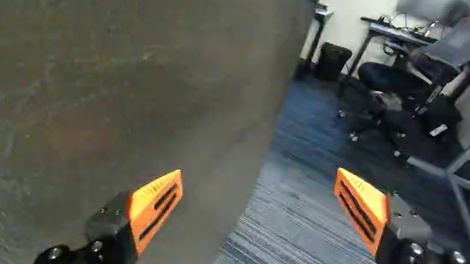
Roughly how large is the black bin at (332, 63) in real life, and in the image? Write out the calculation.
Physical size ≈ 31.2 cm
Edges: (319, 59), (343, 67)
Apparent size = √((343 - 319)² + (67 - 59)²) = 25 px
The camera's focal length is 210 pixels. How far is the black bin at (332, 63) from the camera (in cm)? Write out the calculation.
Depth = focal length · physical size / apparent size = 210 · 31.2 / 25 = 262.1 cm
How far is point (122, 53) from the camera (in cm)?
13.3
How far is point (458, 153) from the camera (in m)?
1.865
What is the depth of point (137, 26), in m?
0.134
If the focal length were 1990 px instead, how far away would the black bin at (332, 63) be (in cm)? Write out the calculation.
Depth = focal length · physical size / apparent size = 1990 · 31.2 / 25 = 2483.5 cm
